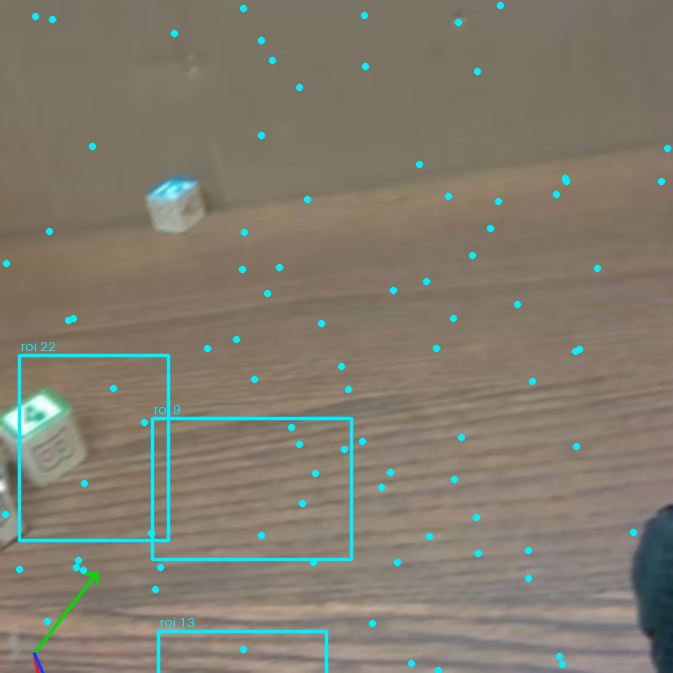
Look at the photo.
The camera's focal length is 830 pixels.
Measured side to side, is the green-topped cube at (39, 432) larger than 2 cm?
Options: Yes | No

Yes

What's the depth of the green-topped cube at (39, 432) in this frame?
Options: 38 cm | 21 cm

38 cm

